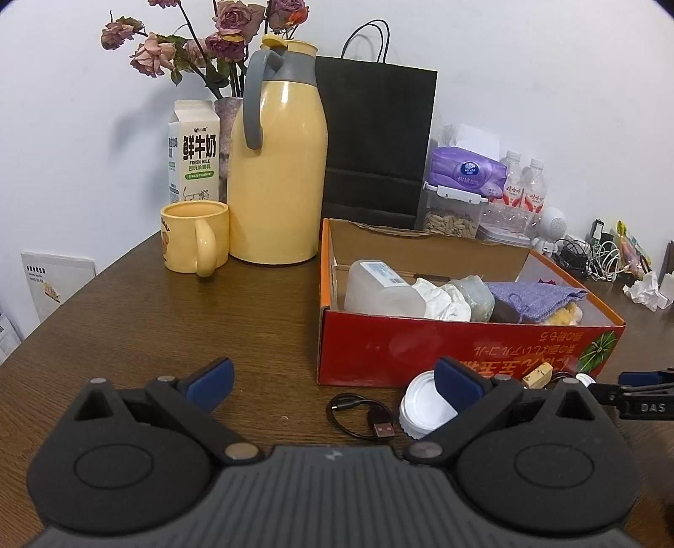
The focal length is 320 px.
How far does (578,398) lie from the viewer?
6.9 centimetres

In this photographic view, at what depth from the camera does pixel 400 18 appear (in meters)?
0.469

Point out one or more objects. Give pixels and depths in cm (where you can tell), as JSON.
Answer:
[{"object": "black USB cable", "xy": [380, 417]}, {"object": "ribbed white lid", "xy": [421, 409], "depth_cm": 19.9}, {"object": "clear plastic container", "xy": [379, 291]}, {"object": "red cardboard box", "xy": [455, 350]}, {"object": "yellow thermos", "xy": [278, 169], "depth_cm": 37.5}]

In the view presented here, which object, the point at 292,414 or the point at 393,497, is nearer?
the point at 393,497

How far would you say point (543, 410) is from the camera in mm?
67

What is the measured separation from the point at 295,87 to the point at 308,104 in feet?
0.097

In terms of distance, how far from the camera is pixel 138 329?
268 mm

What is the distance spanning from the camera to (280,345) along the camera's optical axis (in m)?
0.280

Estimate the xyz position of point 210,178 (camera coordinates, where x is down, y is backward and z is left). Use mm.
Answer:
(-172, -477, 207)

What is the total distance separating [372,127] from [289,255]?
262 millimetres

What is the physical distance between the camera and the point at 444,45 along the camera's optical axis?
0.490m

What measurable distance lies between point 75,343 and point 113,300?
0.281ft

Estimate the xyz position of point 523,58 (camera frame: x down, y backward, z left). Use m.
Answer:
(-0.506, -0.480, -0.428)

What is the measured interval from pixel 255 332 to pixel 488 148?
525 mm

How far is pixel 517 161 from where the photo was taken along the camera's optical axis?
56.7cm

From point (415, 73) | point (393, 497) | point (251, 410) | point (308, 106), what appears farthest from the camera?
point (415, 73)

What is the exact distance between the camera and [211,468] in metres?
0.052

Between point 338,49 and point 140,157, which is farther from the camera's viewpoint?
point 140,157
